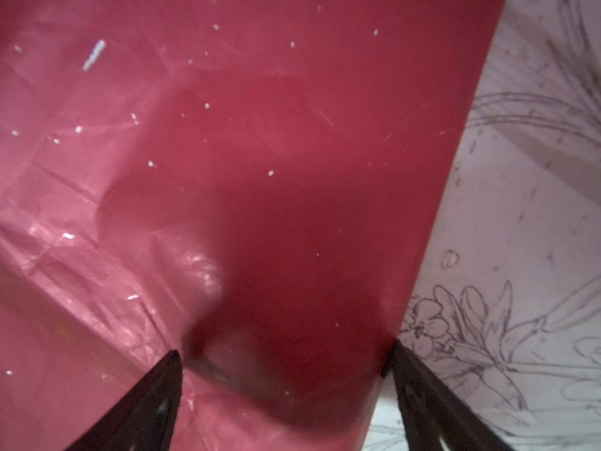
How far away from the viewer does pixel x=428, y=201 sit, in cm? approx. 8.8 cm
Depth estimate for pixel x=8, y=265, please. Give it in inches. approx. 3.5 in
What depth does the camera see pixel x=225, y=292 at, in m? approx. 0.095 m
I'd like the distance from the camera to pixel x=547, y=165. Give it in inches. approx. 3.3 in
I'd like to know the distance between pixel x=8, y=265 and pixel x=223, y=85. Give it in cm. approx. 10.2 cm
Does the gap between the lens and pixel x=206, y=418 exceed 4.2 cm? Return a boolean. true
